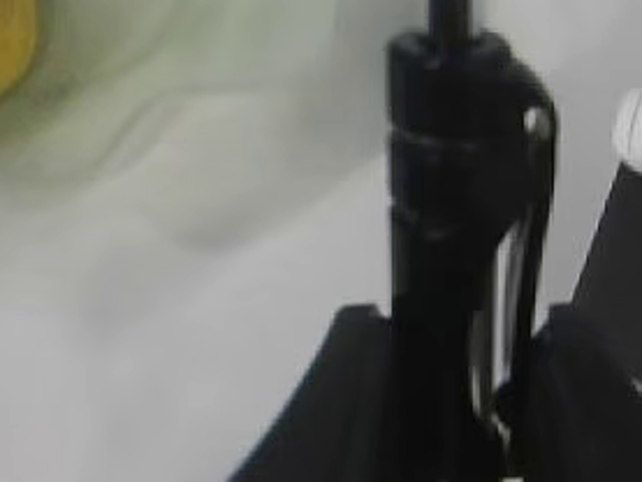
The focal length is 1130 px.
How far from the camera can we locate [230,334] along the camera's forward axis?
32.8 centimetres

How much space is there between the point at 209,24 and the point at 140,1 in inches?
0.99

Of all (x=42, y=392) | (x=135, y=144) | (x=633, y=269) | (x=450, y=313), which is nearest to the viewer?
(x=450, y=313)

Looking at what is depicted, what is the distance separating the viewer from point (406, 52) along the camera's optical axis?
4.06 inches

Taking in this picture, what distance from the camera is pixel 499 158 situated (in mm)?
104

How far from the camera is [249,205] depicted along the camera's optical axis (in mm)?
343

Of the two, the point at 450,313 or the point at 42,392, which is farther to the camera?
the point at 42,392

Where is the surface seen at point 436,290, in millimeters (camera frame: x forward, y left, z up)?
(110, -11, -5)

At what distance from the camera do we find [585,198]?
335 mm

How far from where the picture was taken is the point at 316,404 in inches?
3.82

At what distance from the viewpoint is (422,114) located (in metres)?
0.103

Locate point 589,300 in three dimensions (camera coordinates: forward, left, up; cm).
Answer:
(29.2, -6.9, -1.6)

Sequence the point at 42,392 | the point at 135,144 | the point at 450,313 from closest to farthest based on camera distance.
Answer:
the point at 450,313, the point at 42,392, the point at 135,144

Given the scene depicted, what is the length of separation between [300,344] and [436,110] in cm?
22.7

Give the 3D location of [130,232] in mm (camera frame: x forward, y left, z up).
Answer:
(342, 54, 3)

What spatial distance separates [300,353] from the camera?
1.063 feet

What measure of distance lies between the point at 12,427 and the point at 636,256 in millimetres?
172

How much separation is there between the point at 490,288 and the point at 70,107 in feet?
0.878

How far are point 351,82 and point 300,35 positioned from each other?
0.042 meters

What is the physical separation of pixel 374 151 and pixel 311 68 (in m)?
0.037

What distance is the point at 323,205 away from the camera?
341 millimetres

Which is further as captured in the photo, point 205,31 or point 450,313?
point 205,31

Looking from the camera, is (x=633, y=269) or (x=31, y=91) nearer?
(x=633, y=269)
